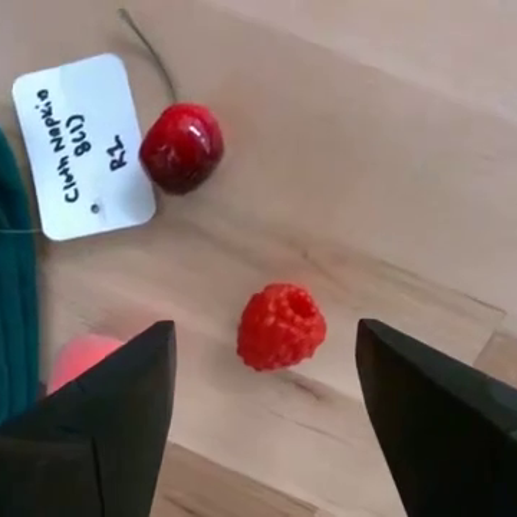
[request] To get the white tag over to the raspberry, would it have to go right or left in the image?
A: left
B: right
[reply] B: right
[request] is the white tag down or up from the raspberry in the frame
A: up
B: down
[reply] A: up
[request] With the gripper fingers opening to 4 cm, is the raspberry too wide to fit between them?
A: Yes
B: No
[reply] B: No
